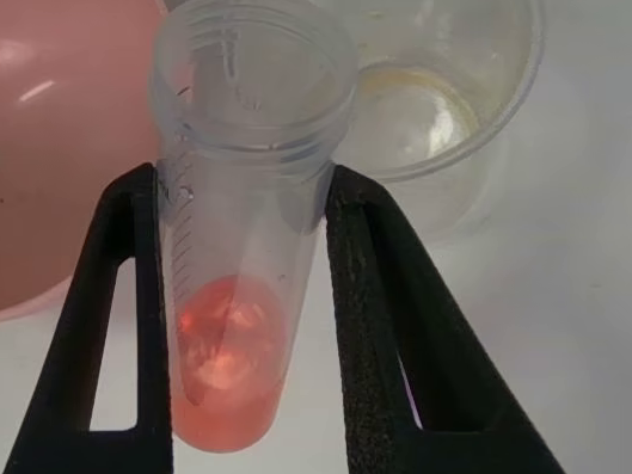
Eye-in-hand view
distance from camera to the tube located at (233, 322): 138 millimetres.
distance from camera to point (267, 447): 291 millimetres.
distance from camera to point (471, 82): 307 millimetres.
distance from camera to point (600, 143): 297 millimetres.
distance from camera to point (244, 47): 121 millimetres.
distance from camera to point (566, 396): 282 millimetres.
